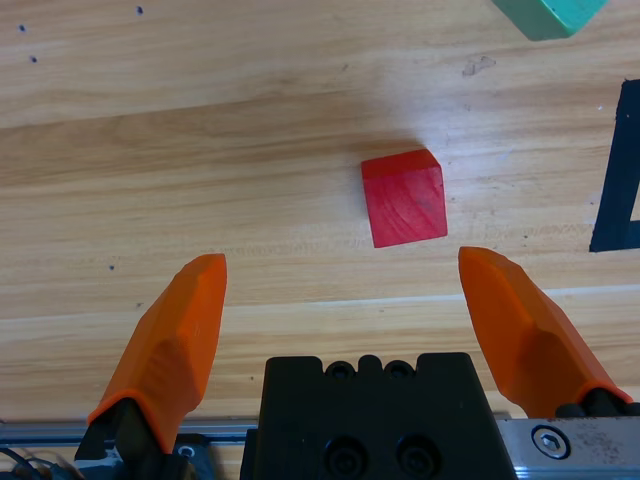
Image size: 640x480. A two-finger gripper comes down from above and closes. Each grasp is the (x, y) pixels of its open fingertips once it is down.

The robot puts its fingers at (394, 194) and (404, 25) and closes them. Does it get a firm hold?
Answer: No

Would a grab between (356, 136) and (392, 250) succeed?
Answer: Yes

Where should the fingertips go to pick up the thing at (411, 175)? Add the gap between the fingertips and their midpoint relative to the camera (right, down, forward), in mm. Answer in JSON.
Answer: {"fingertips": [[347, 201], [454, 181]], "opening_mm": 63, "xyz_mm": [48, -30, 231]}

